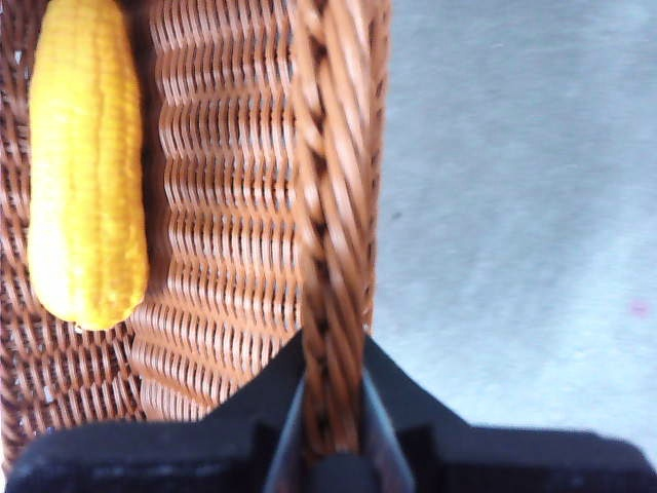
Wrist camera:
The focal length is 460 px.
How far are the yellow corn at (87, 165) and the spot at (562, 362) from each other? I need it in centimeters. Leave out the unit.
29.0

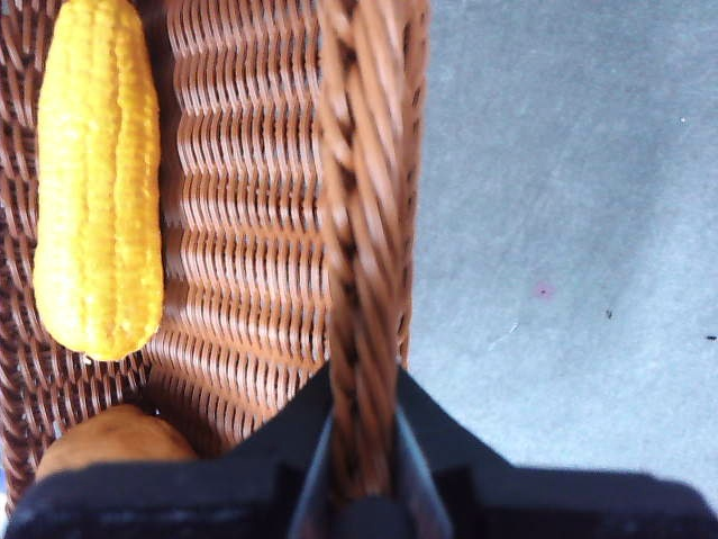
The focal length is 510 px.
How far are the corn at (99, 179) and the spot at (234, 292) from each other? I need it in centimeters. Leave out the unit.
6.5

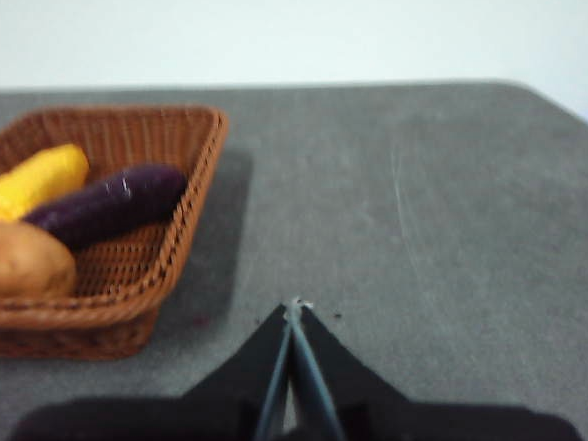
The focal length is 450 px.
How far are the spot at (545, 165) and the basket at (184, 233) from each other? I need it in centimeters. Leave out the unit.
40.0

